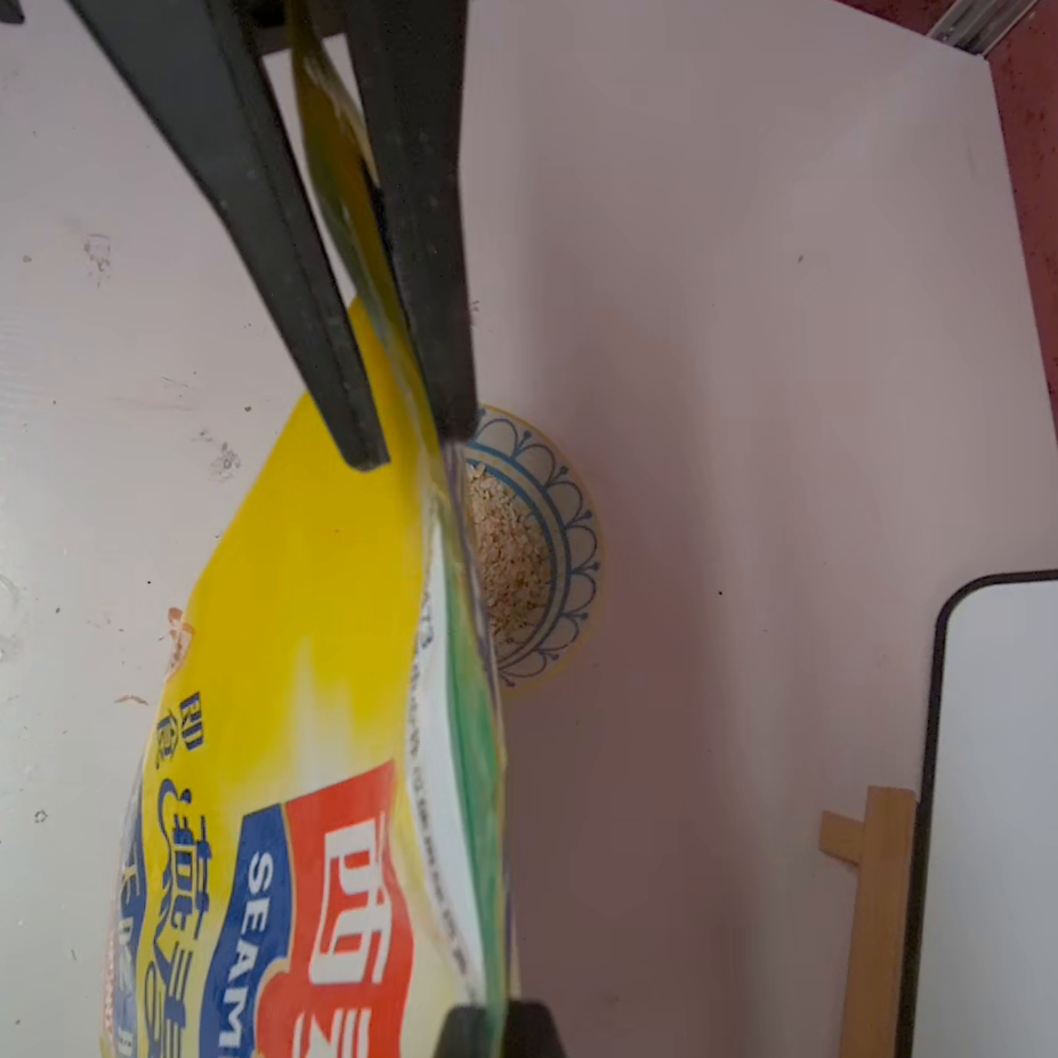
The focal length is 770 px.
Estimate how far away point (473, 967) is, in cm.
8.7
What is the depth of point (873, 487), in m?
0.465
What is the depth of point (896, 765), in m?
0.424
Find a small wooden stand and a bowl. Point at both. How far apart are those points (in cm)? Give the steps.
Small wooden stand: pixel (870, 1011), depth ≈ 32.7 cm
Bowl: pixel (579, 538), depth ≈ 34.2 cm
Offset in the image plane ≈ 22.6 cm
Depth offset = 34.2 - 32.7 = 1.5 cm
Total distance = sqrt(offset in the image plane^2 + depth offset^2) = sqrt(22.6^2 + 1.5^2) = 22.6 cm
